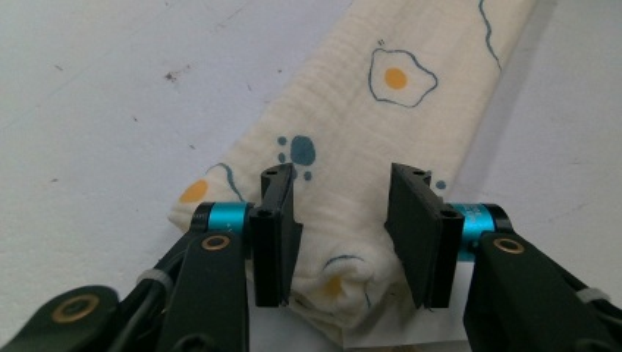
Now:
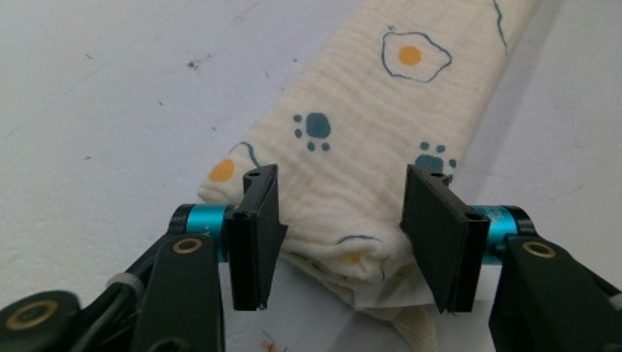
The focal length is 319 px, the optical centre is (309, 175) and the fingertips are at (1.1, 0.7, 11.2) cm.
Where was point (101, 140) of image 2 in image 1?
[71, 160]
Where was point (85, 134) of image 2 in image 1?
[53, 153]
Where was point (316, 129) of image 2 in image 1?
[300, 155]
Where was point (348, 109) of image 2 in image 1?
[333, 134]
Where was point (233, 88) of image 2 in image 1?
[214, 102]
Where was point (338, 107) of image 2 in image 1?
[323, 131]
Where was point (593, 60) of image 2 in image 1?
[590, 69]
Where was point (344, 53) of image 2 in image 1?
[332, 67]
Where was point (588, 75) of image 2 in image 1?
[586, 85]
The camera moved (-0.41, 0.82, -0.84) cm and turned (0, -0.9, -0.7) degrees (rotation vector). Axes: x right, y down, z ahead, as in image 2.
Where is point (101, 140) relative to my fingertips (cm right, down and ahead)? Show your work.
Same point in image 1: (71, 160)
Lens distortion: small
With the camera's turn undone = (71, 160) rotated by (0, 0.9, 0.7) degrees = (79, 157)
Disparity in x = 79 - 101 = -22 px
Pixels from centre = 79 - 309 = -230 px
Depth = (focal length * move right - pixels from centre * move ahead) / disparity = (319 * (-0.41) - (-230) * (-0.84)) / (-22) = (-130.79 - 193.2) / (-22) = -323.99 / (-22) = 14.7 cm
Right of the camera = (x - centre x) * depth / focal length = (101 - 309) * 14.7 / 319 = -9.6 cm
Down from the camera = (y - centre y) * depth / focal length = (140 - 175) * 14.7 / 319 = -1.6 cm
From the fingertips = (right, down, depth) - fingertips = (-9.6, -1.6, 14.7) - (1.1, 0.7, 11.2) = (-10.7, -2.3, 3.5) cm
Between the fingers? no
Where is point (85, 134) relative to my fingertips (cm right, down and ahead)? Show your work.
Same point in image 1: (53, 153)
Lens distortion: small
With the camera's turn undone = (53, 153) rotated by (0, 0.9, 0.7) degrees = (61, 150)
Disparity in x = 61 - 85 = -24 px
Pixels from centre = 61 - 309 = -248 px
Depth = (focal length * move right - pixels from centre * move ahead) / disparity = (319 * (-0.41) - (-248) * (-0.84)) / (-24) = (-130.79 - 208.32) / (-24) = -339.11 / (-24) = 14.1 cm
Right of the camera = (x - centre x) * depth / focal length = (85 - 309) * 14.1 / 319 = -9.9 cm
Down from the camera = (y - centre y) * depth / focal length = (134 - 175) * 14.1 / 319 = -1.8 cm
From the fingertips = (right, down, depth) - fingertips = (-9.9, -1.8, 14.1) - (1.1, 0.7, 11.2) = (-11.0, -2.5, 2.9) cm
Between the fingers? no
